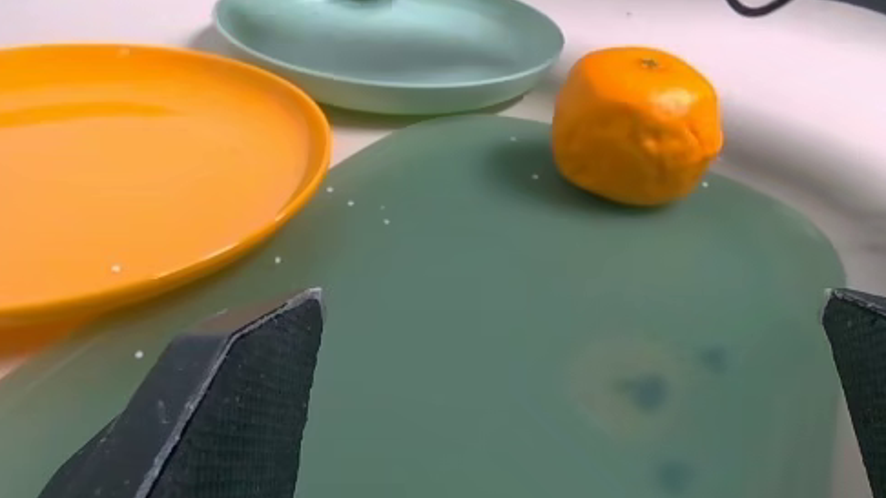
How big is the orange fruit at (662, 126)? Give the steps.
Physical size: about 7.0 cm
Edges: (553, 126), (721, 126)
Size in the image = 721 - 553 = 168 px
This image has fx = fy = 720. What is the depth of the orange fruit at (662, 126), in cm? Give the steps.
Distance from the camera = focal length * physical size / size in the image = 720 * 7.0 / 168 = 30.0 cm
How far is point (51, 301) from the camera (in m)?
0.200
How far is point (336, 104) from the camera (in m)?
0.351
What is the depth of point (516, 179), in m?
0.321
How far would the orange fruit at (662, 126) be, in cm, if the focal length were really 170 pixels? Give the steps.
Distance from the camera = focal length * physical size / size in the image = 170 * 7.0 / 168 = 7.1 cm
